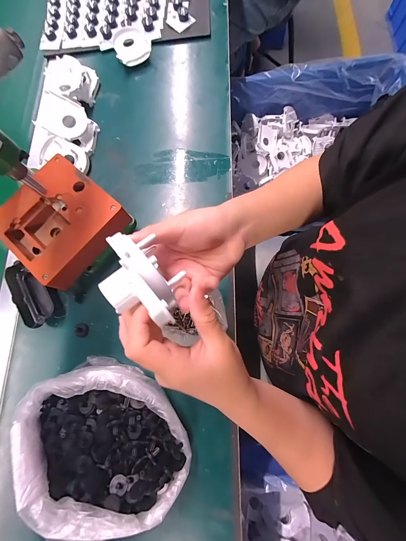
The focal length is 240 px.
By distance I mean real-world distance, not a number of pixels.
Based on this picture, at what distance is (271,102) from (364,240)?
68.3 cm

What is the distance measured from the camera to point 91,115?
1.533 ft

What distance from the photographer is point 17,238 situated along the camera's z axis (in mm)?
358

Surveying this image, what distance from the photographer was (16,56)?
0.224m

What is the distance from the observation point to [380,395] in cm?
17.4

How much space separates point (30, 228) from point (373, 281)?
1.433 feet

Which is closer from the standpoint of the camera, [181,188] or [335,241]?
[335,241]

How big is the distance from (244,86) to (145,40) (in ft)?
0.944

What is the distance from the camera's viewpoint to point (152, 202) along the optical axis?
413mm

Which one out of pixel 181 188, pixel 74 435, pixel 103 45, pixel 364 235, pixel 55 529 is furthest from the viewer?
pixel 103 45

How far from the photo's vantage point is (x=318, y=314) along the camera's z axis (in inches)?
9.65

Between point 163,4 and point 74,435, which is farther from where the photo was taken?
point 163,4

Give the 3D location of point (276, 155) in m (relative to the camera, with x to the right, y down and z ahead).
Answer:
(0.220, -0.345, 0.719)

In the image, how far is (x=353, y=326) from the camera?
0.648 ft

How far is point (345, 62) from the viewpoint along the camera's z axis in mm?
606

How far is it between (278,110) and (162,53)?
399 mm

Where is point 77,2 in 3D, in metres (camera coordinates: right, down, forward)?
(-0.269, -0.578, 0.515)

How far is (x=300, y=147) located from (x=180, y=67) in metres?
0.428

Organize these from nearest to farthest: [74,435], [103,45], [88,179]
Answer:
[74,435], [88,179], [103,45]

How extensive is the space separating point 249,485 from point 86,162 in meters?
0.651

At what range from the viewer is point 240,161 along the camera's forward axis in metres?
0.733

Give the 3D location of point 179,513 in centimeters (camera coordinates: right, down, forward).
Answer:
(-3.1, 31.5, 31.0)

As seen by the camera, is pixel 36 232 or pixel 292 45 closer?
pixel 36 232
